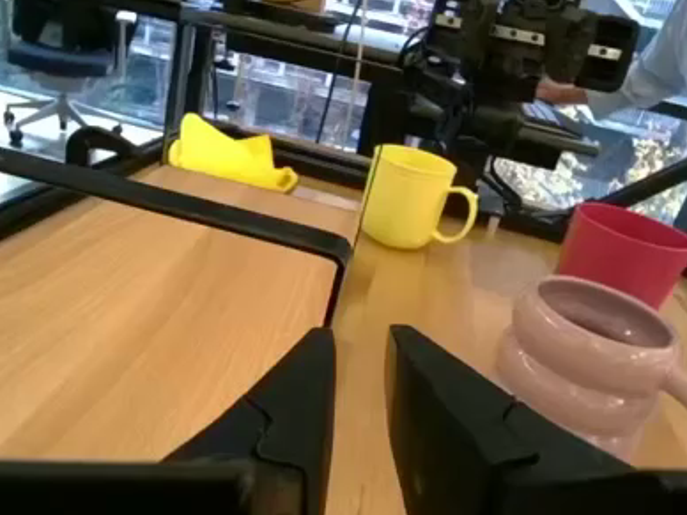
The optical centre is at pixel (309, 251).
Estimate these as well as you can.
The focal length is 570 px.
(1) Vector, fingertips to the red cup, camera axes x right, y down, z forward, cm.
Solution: [19.1, -1.9, 25.2]
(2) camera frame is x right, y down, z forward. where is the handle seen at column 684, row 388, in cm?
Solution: [17.6, 6.4, 26.7]
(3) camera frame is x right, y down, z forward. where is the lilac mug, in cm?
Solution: [13.6, 4.8, 27.5]
